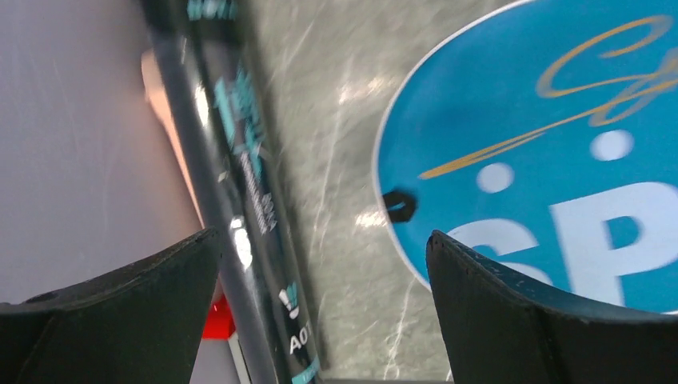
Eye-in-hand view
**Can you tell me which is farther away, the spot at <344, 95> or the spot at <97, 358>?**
the spot at <344, 95>

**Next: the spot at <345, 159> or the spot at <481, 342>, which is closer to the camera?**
the spot at <481, 342>

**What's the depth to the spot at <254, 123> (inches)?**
10.2 inches

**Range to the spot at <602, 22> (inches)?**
8.1 inches

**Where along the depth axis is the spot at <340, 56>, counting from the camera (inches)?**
10.6 inches

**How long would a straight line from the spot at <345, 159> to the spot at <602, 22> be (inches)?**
7.5 inches

